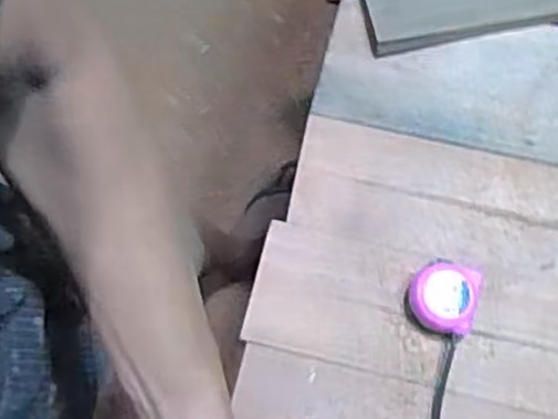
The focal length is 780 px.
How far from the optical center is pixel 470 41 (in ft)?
2.925

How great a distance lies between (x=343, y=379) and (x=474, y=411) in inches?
5.12

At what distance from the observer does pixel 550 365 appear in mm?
781

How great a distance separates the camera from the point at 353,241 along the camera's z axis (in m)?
0.830

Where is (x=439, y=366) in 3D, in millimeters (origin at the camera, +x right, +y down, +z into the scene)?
(158, 154, 784)

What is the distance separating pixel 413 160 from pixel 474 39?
6.61 inches

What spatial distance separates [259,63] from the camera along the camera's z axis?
161.5 centimetres

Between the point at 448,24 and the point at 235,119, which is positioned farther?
the point at 235,119

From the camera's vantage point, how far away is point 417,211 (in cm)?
83.7

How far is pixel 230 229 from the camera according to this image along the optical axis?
141.6 cm

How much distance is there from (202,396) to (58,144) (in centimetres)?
16.5

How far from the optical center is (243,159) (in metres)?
1.534

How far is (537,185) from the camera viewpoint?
84.3 cm

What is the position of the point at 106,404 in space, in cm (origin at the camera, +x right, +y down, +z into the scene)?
(-25.1, 28.2, 116.7)

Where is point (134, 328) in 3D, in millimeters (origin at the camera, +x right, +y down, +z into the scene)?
(-82, 67, 449)

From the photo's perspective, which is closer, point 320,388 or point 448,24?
point 320,388

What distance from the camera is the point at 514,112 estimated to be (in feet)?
2.838

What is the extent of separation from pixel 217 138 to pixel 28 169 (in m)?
1.158

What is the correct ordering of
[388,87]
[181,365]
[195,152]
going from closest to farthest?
1. [181,365]
2. [388,87]
3. [195,152]

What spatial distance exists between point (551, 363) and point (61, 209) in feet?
1.789

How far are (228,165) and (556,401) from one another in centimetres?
89.0

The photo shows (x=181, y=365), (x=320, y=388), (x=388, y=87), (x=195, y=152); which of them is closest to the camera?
(x=181, y=365)

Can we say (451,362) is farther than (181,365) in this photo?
Yes
